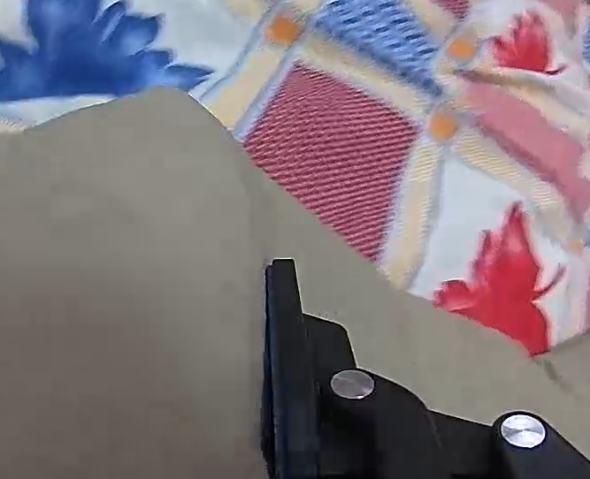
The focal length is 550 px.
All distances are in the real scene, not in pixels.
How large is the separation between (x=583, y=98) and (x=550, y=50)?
0.063m

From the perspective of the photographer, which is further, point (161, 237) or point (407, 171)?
point (407, 171)

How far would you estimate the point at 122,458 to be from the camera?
0.095 m

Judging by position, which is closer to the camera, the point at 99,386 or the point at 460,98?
the point at 99,386

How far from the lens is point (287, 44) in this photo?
0.301 metres

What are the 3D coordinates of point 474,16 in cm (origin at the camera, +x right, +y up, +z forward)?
(14.8, 17.3, 39.6)

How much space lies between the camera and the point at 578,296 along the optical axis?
36.6cm

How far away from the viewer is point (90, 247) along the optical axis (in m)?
0.110

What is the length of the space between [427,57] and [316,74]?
0.106 m

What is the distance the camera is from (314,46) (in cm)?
31.0

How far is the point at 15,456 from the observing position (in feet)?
0.293

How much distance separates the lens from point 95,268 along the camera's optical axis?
0.108 meters

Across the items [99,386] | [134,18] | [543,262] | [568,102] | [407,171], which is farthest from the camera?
[568,102]

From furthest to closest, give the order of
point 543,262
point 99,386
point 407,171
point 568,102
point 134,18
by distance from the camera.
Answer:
point 568,102, point 543,262, point 407,171, point 134,18, point 99,386

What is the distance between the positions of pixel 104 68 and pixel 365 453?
22.5 centimetres

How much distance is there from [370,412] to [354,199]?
208 mm

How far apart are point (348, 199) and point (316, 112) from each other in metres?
0.052

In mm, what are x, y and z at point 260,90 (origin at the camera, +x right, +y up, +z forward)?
(-18, 78, 279)

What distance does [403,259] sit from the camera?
0.282 meters

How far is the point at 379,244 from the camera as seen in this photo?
27.6 centimetres

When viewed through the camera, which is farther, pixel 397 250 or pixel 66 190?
pixel 397 250

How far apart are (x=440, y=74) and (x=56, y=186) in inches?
11.96

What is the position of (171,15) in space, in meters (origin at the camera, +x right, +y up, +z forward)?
(-0.067, 0.120, 0.273)
